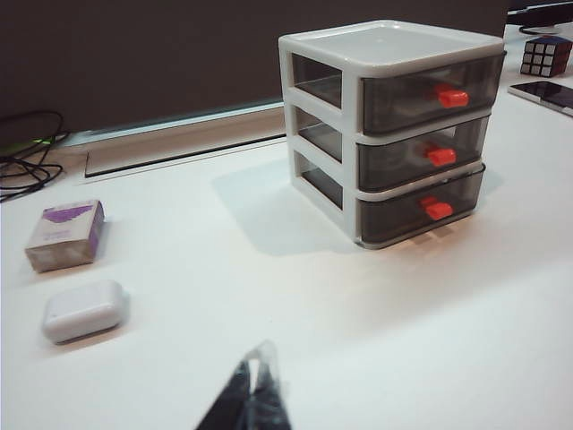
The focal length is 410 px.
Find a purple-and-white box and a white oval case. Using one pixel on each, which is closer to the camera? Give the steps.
Purple-and-white box: at (65, 233), depth ≈ 37.9 cm
White oval case: at (85, 310), depth ≈ 30.2 cm
Comparison: 30.2 < 37.9
Answer: white oval case
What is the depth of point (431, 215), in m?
0.361
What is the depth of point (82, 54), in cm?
57.6
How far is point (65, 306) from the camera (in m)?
0.303
